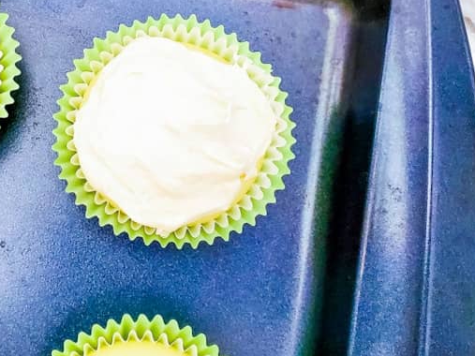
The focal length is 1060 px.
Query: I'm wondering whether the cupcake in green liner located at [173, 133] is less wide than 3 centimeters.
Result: no
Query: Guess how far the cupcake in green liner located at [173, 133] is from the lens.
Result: 11.3 inches
